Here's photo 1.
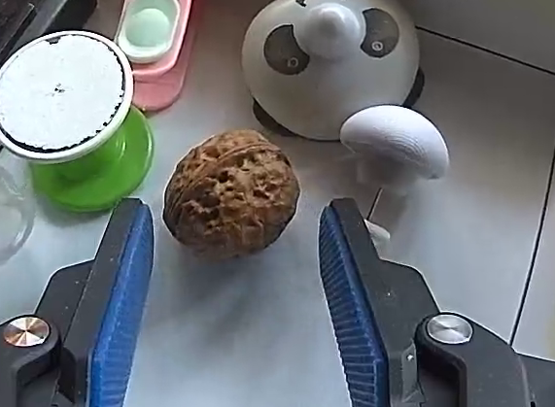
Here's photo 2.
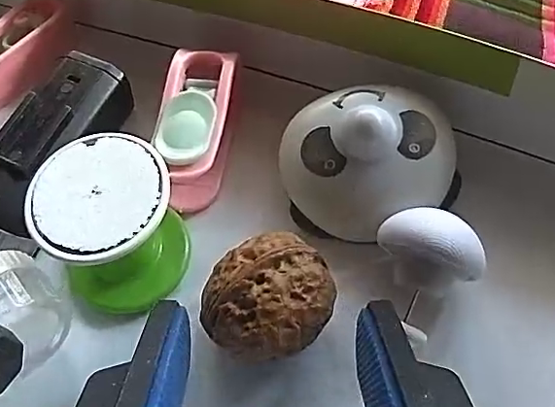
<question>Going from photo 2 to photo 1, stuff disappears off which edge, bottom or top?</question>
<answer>top</answer>
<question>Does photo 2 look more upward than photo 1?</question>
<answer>yes</answer>
